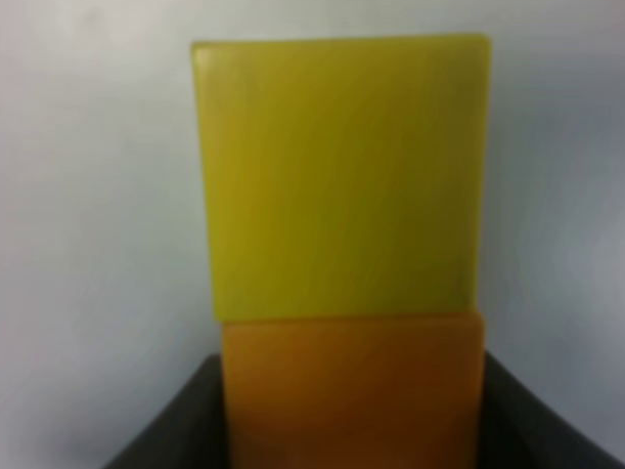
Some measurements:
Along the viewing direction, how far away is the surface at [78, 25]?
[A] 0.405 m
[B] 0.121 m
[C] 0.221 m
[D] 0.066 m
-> B
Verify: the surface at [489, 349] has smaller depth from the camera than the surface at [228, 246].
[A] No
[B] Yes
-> A
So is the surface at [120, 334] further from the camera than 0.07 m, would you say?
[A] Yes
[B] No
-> A
